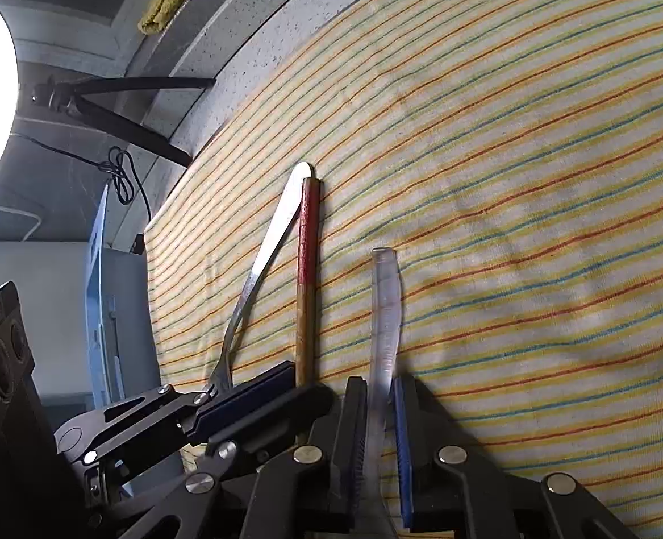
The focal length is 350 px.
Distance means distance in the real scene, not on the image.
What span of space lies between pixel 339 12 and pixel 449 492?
293mm

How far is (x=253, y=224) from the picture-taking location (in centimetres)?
18.5

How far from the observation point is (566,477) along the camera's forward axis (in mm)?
55

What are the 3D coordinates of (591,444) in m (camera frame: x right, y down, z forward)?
(0.070, 0.048, 0.068)

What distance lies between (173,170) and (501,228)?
395 mm

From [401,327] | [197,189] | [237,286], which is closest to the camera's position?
[401,327]

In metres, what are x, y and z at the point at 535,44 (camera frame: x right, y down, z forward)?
(0.066, -0.080, 0.087)

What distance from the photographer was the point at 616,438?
0.063m

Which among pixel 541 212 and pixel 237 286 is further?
pixel 237 286

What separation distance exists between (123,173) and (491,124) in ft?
1.335

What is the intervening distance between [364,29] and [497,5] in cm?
6.7

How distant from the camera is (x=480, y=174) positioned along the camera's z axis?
100 millimetres

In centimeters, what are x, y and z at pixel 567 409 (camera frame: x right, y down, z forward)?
(6.4, 3.8, 7.5)

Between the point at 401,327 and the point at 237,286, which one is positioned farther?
the point at 237,286

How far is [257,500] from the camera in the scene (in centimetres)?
6.1

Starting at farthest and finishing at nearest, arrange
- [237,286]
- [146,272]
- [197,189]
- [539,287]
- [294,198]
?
[146,272] → [197,189] → [237,286] → [294,198] → [539,287]

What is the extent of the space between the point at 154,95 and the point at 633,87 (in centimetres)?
44.8

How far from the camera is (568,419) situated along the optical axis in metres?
0.074

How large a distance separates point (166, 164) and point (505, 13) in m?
0.420

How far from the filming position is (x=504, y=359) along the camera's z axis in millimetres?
91

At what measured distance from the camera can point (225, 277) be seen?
201 millimetres

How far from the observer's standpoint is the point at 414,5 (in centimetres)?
12.4
